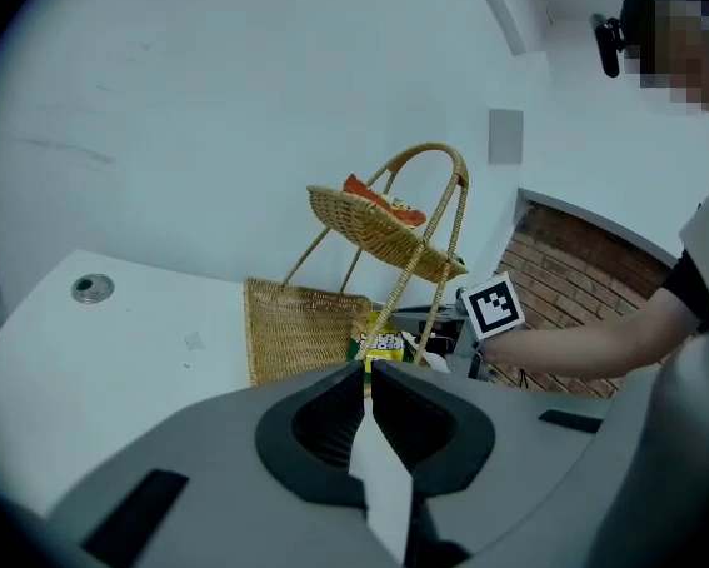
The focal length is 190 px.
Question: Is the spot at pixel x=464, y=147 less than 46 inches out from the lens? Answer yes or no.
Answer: Yes

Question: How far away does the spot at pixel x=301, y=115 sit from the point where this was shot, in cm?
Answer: About 28.0 centimetres

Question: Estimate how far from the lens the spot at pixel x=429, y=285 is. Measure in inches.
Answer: About 30.2 inches

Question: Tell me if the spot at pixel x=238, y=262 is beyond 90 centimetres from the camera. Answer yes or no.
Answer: No

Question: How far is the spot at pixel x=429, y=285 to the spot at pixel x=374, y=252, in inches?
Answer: About 26.8 inches

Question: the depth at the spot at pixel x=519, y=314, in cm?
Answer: About 18.7 centimetres

